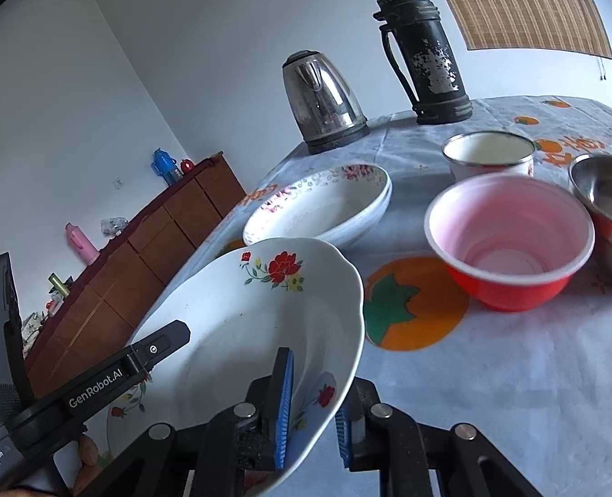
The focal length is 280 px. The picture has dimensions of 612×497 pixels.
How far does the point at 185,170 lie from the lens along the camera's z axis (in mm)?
2295

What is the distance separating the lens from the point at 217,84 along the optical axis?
6.364 feet

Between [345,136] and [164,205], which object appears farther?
[164,205]

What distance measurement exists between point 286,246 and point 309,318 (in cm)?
5.4

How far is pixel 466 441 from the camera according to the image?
52 mm

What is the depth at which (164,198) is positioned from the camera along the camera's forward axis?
201.1cm

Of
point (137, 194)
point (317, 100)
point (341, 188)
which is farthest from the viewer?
point (137, 194)

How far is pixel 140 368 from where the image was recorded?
0.12m

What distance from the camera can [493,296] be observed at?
0.13 m

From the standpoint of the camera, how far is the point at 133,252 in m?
1.64

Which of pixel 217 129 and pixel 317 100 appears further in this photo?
pixel 217 129

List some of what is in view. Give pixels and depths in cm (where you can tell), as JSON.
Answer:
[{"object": "floral-rimmed plate", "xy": [319, 204], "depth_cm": 35.4}, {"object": "blue tablecloth", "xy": [532, 403], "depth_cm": 9.1}, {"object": "steel kettle", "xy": [324, 104], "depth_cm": 56.6}, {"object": "enamel cup", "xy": [489, 154], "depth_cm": 26.1}, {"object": "red bowl", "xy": [509, 240], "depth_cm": 17.5}, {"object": "dark flask", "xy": [428, 54]}]

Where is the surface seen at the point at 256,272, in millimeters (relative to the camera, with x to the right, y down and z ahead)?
(-34, 17, 192)

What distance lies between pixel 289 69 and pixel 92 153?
216.7cm

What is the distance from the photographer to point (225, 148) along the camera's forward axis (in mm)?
2367

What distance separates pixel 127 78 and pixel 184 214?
1.68 metres

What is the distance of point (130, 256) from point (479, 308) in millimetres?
1957

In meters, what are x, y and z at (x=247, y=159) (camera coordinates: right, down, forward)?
(-0.520, -0.803, 2.372)
